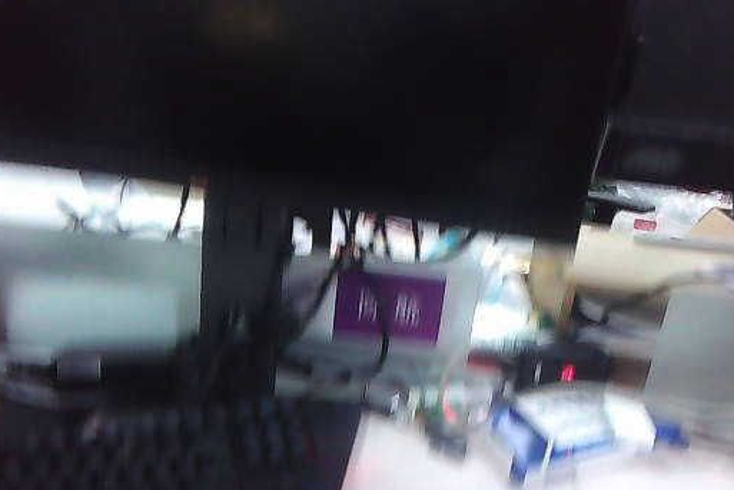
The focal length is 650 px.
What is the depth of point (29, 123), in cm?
47.2
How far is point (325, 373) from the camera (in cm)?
67.7
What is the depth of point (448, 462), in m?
0.63
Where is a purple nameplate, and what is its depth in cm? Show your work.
Location: (414, 298)
Opposite edges: (335, 301), (441, 310)
Size in pixels = sqrt((441 - 335)^2 + (310 - 301)^2) = 106 px
Real size ≈ 10.8 cm
Distance = focal length * real size / size in pixels = 650 * 10.8 / 106 = 66.2 cm
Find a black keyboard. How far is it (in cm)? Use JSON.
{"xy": [123, 489], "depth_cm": 49.1}
